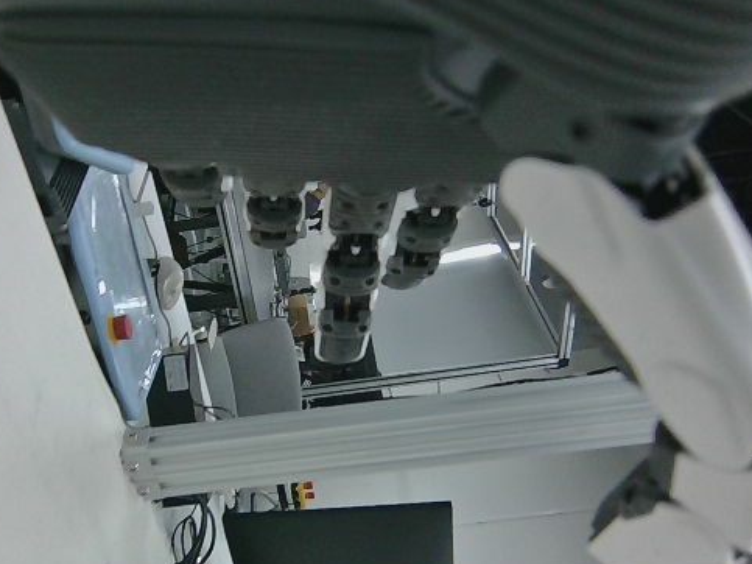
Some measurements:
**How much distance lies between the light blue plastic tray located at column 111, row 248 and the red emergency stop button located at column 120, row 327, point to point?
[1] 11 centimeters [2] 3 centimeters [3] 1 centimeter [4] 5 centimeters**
1

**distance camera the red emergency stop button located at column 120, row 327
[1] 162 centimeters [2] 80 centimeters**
2

